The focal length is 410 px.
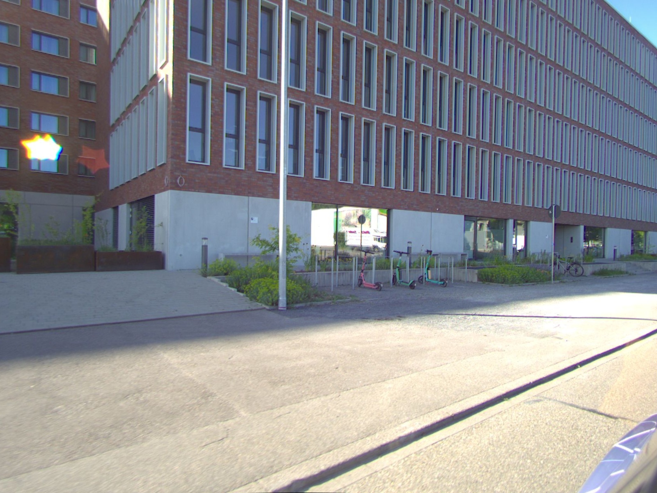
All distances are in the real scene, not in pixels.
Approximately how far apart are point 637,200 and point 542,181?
1803cm

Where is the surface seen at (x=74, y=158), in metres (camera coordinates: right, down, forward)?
(-20.66, -6.88, 31.65)

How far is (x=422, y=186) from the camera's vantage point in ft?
71.9

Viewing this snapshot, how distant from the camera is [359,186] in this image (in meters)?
18.5

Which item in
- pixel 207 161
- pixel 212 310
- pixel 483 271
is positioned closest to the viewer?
pixel 212 310

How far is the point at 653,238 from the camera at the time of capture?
43591 millimetres

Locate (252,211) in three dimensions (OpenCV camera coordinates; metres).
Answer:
(-2.88, -1.25, 15.15)

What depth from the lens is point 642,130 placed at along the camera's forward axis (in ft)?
134

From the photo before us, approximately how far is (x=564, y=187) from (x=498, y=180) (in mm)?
8545

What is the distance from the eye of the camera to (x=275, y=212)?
622 inches

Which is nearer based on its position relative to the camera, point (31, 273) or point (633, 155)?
point (31, 273)

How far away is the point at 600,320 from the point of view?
29.5ft

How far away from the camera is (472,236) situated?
2431 cm

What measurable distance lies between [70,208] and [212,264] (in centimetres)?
2683

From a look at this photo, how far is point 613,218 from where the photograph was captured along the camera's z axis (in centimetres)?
3680

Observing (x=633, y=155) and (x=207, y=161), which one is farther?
(x=633, y=155)

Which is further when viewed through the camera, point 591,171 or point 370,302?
point 591,171

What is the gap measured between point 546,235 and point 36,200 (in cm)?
3795

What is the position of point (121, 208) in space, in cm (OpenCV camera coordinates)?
(-1014, -179, 1931)

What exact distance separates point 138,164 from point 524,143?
77.2ft

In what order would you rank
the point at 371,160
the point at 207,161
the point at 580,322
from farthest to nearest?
the point at 371,160 > the point at 207,161 > the point at 580,322

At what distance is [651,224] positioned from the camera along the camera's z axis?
42913 millimetres

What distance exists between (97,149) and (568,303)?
26516mm
